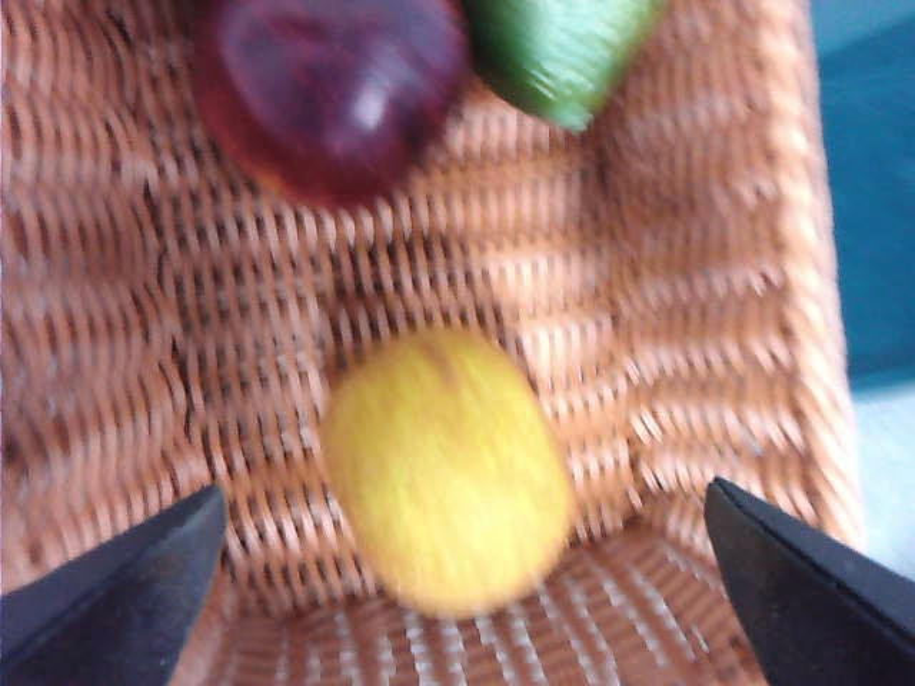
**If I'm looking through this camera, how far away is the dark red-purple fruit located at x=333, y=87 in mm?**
130 mm

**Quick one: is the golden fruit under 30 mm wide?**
No

